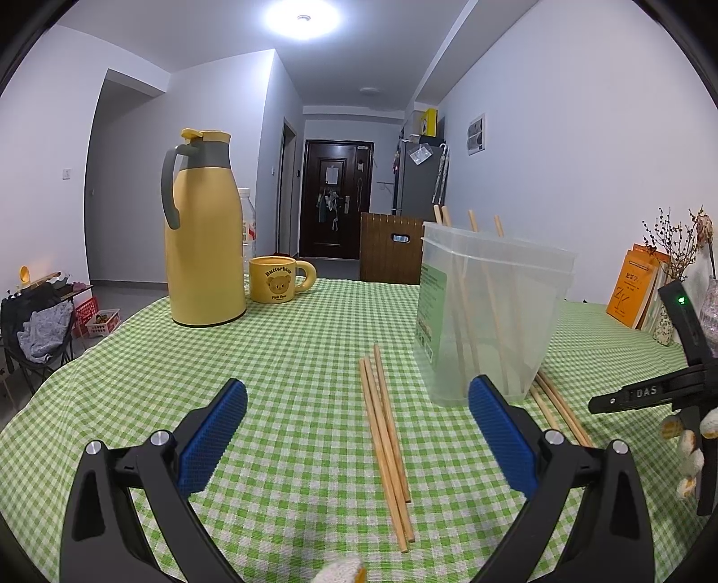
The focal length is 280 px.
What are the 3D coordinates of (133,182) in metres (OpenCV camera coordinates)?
(-2.640, -1.429, 2.241)

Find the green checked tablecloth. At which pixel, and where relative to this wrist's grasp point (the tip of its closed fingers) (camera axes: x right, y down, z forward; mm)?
[291, 358], offset (-81, 36, 209)

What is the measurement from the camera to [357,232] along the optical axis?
186.41 inches

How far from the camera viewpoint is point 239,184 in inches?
93.08

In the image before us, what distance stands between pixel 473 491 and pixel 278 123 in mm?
3557

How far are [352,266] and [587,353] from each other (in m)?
4.136

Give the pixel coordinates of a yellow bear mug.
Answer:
(276, 278)

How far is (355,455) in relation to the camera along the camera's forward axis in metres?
0.203

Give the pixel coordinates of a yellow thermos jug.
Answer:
(202,233)

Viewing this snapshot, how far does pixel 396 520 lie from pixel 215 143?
508 mm

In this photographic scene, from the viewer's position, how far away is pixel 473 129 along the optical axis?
6.588ft

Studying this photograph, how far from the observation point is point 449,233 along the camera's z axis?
226 mm

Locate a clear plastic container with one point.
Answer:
(493, 314)

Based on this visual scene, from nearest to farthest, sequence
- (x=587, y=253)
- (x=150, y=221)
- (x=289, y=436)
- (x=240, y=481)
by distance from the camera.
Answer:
1. (x=240, y=481)
2. (x=289, y=436)
3. (x=587, y=253)
4. (x=150, y=221)

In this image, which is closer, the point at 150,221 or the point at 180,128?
the point at 180,128

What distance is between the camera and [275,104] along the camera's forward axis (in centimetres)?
240.3

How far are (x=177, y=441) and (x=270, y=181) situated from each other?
328.0cm

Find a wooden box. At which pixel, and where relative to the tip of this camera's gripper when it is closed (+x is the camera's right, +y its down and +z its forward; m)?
(390, 251), offset (0.166, -0.285, 1.188)

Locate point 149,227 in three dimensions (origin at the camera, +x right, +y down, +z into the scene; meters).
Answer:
(-2.382, -0.873, 2.432)

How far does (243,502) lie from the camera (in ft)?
0.474

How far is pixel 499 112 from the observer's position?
1.508m

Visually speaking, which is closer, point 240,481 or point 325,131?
point 240,481
